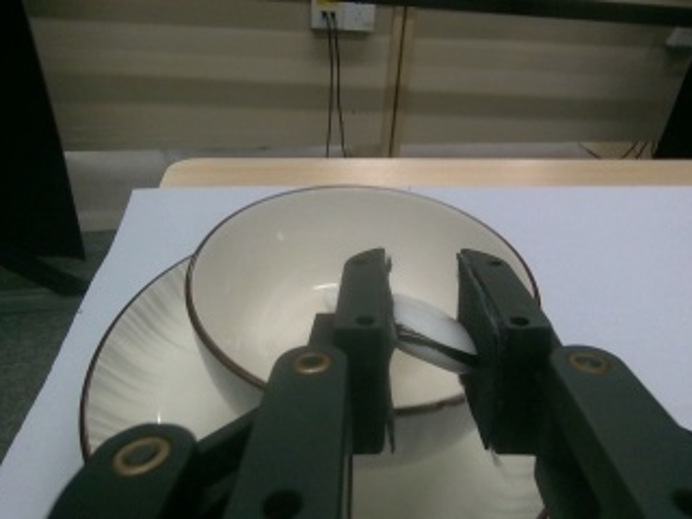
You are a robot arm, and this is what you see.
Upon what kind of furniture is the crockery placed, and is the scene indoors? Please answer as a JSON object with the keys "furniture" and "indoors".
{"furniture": "table", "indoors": true}
Camera-to-spot seen at (429, 336) range? Tell me briefly.
I'd estimate 8.8 cm.
depth of the surface at (96, 379)
Tell me briefly.
Depth: 16.9 cm.
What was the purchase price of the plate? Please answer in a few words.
The photo cannot show that.
Give the depth of the surface at (658, 59) relative to the camera. Tell me briefly.
Maybe 141.0 cm.
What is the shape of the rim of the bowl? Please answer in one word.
Round
In this image, is the surface at (589, 44) over 170 cm away from the camera?
No.
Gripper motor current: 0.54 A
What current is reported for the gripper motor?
The reported gripper motor current is 0.54 A.
